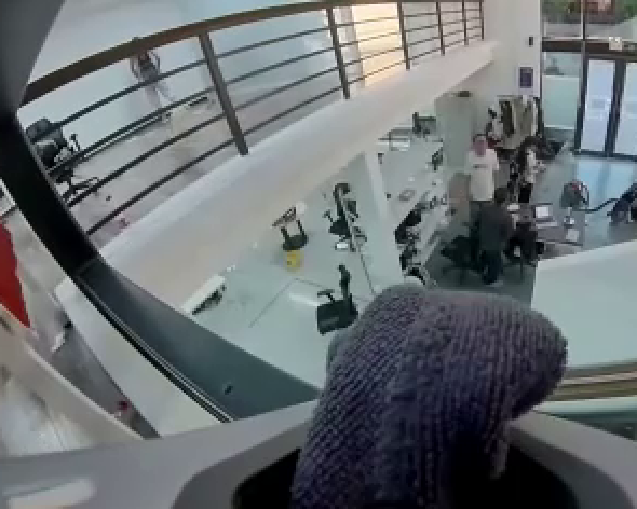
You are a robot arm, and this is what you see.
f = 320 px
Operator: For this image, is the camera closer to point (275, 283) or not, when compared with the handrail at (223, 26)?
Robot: No.
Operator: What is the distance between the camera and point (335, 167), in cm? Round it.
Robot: 260cm.
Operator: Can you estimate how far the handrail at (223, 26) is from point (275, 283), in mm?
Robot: 4553mm.
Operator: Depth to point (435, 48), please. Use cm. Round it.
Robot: 414cm.
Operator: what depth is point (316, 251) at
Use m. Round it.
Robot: 6.31m.
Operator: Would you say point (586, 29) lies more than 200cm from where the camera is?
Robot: Yes.
